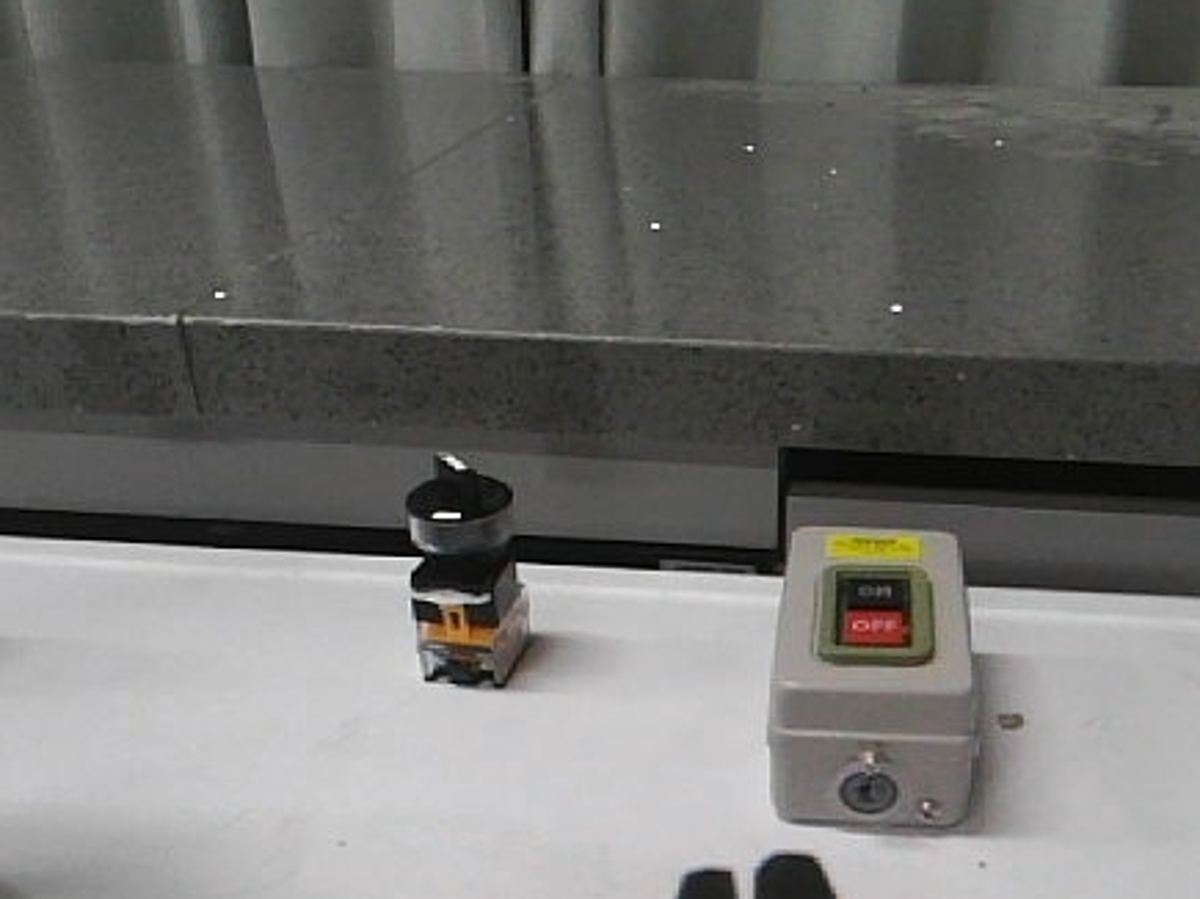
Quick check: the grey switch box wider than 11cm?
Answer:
No
